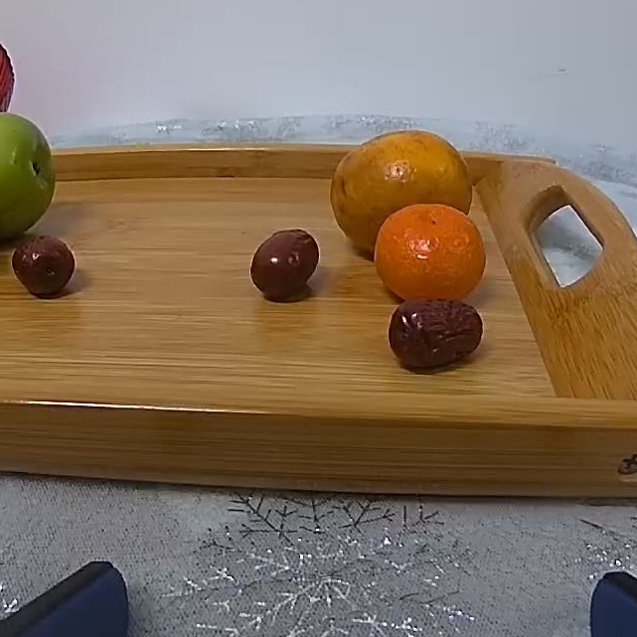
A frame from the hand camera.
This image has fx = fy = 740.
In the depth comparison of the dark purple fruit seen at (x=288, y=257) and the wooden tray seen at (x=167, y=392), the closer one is the wooden tray.
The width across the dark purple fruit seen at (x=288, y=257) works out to 2.0 cm.
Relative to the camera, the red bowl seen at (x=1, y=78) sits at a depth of 48.1 cm.
